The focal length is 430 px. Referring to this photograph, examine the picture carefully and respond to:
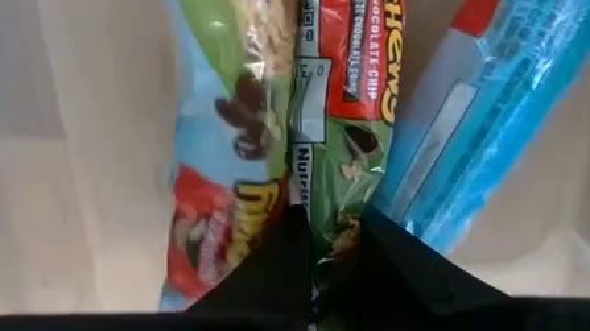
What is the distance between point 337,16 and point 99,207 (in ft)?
0.393

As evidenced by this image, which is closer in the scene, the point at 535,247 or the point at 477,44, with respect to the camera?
the point at 477,44

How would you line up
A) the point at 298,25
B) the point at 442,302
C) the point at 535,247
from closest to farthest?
the point at 442,302 → the point at 298,25 → the point at 535,247

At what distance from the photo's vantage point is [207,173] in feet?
0.285

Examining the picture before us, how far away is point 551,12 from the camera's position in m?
0.087

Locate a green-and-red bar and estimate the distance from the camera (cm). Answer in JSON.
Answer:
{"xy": [341, 82], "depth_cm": 8.3}

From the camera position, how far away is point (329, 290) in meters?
0.090

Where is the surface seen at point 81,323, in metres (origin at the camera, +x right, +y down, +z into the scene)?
(-0.018, 0.013, 0.035)

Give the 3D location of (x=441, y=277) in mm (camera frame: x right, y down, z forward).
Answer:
(23, 17, 68)

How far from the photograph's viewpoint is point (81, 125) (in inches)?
5.83

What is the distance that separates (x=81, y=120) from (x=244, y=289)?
0.112 metres

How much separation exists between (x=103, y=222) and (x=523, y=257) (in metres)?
0.147

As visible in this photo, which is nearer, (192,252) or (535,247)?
(192,252)

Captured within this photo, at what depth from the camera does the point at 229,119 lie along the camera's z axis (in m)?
0.083

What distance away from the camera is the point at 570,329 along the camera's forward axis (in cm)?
3.6

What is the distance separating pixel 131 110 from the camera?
0.144 metres

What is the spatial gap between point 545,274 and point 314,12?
0.385 ft

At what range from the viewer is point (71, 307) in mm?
174
